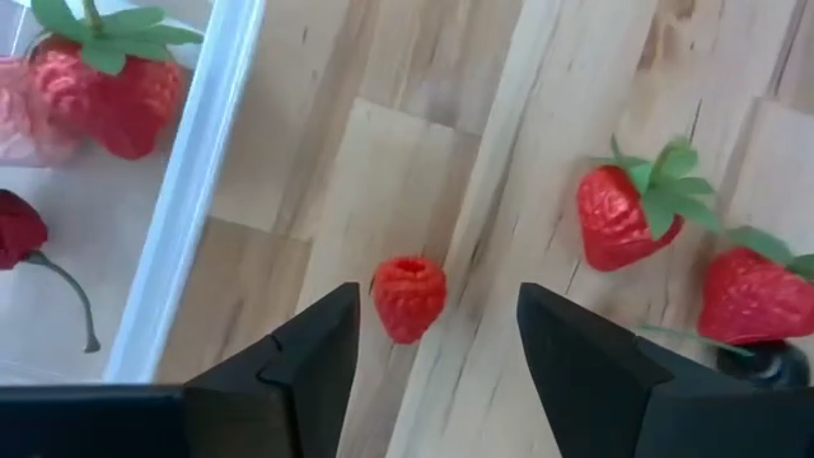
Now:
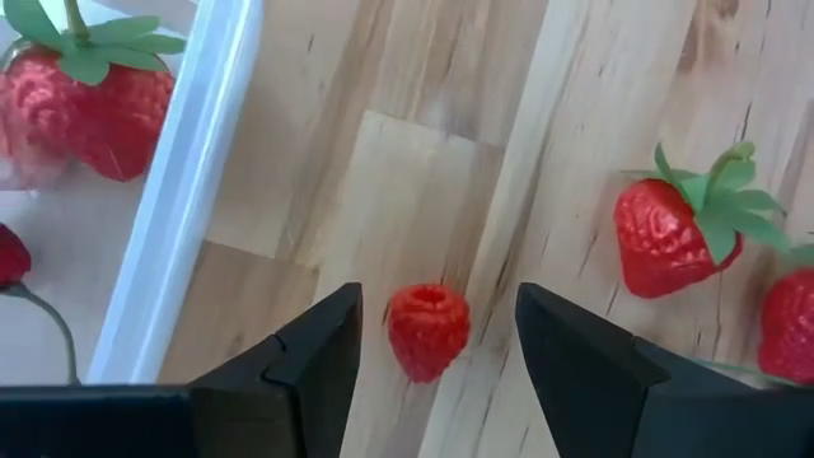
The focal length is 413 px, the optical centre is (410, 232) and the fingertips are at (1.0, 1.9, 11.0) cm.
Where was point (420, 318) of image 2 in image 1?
[402, 286]
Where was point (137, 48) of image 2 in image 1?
[149, 40]
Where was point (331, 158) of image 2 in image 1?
[323, 142]
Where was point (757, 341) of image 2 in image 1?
[699, 310]
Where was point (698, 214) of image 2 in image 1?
[643, 197]
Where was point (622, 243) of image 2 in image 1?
[582, 222]
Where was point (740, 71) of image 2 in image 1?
[694, 68]
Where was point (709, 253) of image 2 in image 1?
[650, 232]
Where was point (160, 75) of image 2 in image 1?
[169, 65]
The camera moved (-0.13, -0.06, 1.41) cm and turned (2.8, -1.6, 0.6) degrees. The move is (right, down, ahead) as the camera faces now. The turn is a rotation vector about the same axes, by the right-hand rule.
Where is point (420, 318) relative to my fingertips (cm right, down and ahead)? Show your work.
In image 1: (402, 286)
Lens distortion: small
Without the rotation = (402, 286) rotated by (-2.8, 1.6, -0.6) degrees = (414, 307)
Disparity in y = 307 - 318 = -11 px
Pixels from centre = 307 - 232 = 75 px
Depth = (focal length * move down - pixels from centre * move ahead) / disparity = (413 * (-0.06) - 75 * 1.41) / (-11) = (-24.78 - 105.75) / (-11) = -130.53 / (-11) = 11.9 cm
Right of the camera = (x - centre x) * depth / focal length = (420 - 410) * 11.9 / 413 = 0.3 cm
Down from the camera = (y - centre y) * depth / focal length = (318 - 232) * 11.9 / 413 = 2.5 cm
Offset = (right, down, depth) - fingertips = (0.3, 2.5, 11.9) - (1.0, 1.9, 11.0) = (-0.7, 0.6, 0.9) cm
Between the fingers? maybe
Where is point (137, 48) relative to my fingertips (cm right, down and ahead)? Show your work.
In image 1: (149, 40)
Lens distortion: small
Without the rotation = (149, 40) rotated by (-2.8, 1.6, -0.6) degrees = (168, 70)
Disparity in x = 168 - 137 = 31 px
Pixels from centre = 168 - 410 = -242 px
Depth = (focal length * move right - pixels from centre * move ahead) / disparity = (413 * (-0.13) - (-242) * 1.41) / 31 = (-53.69 - (-341.22)) / 31 = 287.53 / 31 = 9.3 cm
Right of the camera = (x - centre x) * depth / focal length = (137 - 410) * 9.3 / 413 = -6.1 cm
Down from the camera = (y - centre y) * depth / focal length = (48 - 232) * 9.3 / 413 = -4.1 cm
Offset = (right, down, depth) - fingertips = (-6.1, -4.1, 9.3) - (1.0, 1.9, 11.0) = (-7.1, -6.0, -1.7) cm
Between the fingers? no
